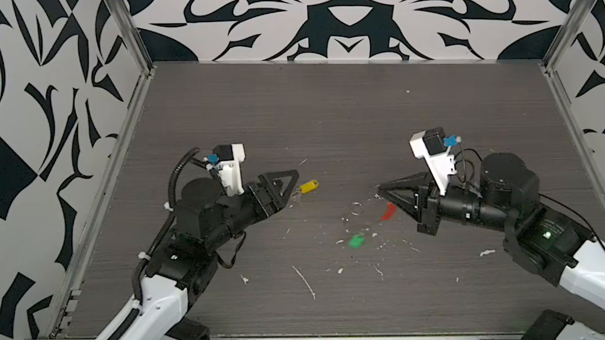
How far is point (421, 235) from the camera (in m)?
0.907
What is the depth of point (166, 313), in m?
0.543
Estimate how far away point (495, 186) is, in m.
0.551
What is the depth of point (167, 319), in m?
0.548
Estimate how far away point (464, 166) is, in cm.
60.8
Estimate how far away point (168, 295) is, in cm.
54.9
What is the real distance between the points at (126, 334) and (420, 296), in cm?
54.3
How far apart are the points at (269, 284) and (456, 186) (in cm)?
44.6
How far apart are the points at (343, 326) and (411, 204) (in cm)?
30.5
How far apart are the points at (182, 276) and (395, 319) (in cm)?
42.8
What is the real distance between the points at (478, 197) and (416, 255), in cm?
33.6
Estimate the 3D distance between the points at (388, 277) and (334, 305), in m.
0.120
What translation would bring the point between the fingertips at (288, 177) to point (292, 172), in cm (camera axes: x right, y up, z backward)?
1.0, 1.5, 3.6
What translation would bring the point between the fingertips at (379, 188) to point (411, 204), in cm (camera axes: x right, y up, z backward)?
4.8, -2.3, 1.2
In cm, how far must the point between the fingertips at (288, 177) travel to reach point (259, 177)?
8.9
